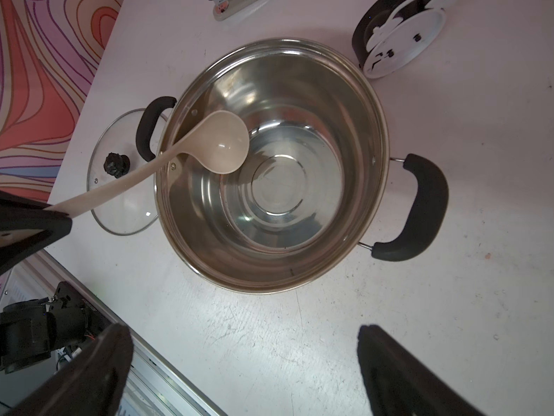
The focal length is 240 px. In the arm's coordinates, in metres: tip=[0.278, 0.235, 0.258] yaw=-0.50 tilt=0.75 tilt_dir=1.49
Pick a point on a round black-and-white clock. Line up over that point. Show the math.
Round black-and-white clock: at (397, 37)
Spot straight below the gripper: (315, 283)
Error right in the picture ≈ 0.113 m
Error up in the picture ≈ 0.263 m
Picture right, in the arm's axes = (cos(yaw), sin(yaw)) = (cos(-0.50), sin(-0.50)) = (0.878, -0.479)
Picture up, in the arm's axes = (-sin(yaw), cos(yaw)) = (0.479, 0.878)
Move = error right × picture right + error up × picture up = 0.113 × (0.878, -0.479) + 0.263 × (0.479, 0.878) = (0.225, 0.177) m
Goal = tip + move = (0.278, 0.235) + (0.225, 0.177) = (0.503, 0.412) m
Length of the move = √(0.225² + 0.177²) = 0.286 m
Already lined up (within 0.02 m)? 0.286 ≥ 0.02, so no
